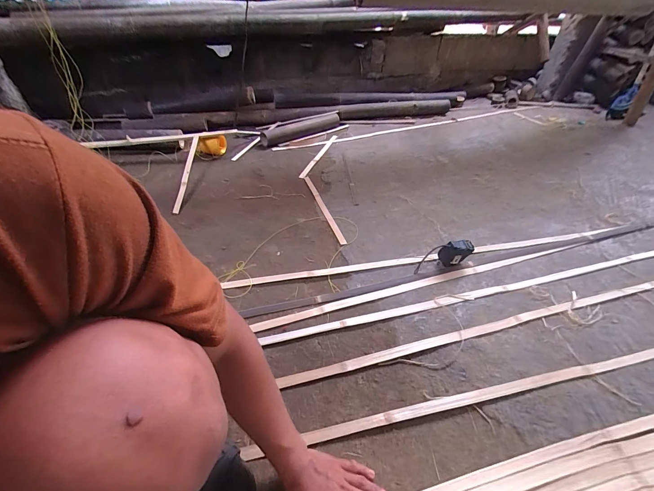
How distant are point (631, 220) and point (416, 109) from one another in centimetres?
112.1

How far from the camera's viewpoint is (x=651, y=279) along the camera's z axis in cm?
86.6

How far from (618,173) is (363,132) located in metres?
1.167

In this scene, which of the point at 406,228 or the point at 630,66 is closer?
the point at 406,228

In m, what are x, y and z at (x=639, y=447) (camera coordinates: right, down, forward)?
(0.562, 0.364, 0.547)

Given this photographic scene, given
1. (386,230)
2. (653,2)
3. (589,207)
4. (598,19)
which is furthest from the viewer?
(598,19)

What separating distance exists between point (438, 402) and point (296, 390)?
0.922 feet

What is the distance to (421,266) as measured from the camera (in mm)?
878

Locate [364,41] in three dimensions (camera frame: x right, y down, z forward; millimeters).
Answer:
(218, -1182, 1761)

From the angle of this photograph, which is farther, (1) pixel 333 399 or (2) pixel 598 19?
(2) pixel 598 19

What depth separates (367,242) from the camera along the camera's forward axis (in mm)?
974

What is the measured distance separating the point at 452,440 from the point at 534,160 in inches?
55.25

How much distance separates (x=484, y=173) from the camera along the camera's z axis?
1.331 metres

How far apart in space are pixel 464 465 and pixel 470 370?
184 millimetres

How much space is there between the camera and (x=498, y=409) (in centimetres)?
59.9

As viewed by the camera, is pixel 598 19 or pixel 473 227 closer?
pixel 473 227

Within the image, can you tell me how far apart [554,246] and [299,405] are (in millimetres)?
926

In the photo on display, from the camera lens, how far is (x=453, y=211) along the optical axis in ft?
3.649

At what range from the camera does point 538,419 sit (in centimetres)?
58.6

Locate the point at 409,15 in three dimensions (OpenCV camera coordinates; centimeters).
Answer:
(42.2, -117.5, 155.5)

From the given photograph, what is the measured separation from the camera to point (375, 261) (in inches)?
35.27

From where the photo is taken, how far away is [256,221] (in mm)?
1025

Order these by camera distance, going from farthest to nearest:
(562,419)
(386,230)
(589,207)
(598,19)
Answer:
(598,19)
(589,207)
(386,230)
(562,419)
